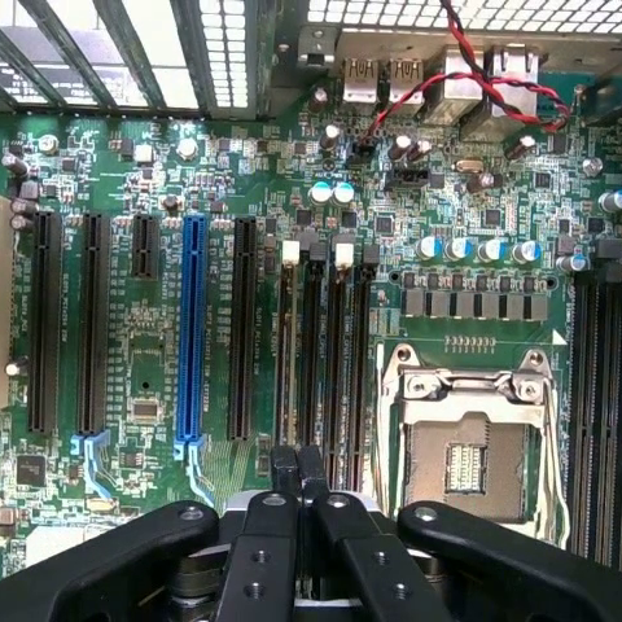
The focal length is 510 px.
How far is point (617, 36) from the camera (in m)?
0.176
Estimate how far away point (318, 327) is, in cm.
20.9
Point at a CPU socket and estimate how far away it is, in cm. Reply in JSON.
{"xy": [469, 449], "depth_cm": 21.1}
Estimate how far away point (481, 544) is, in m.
0.092
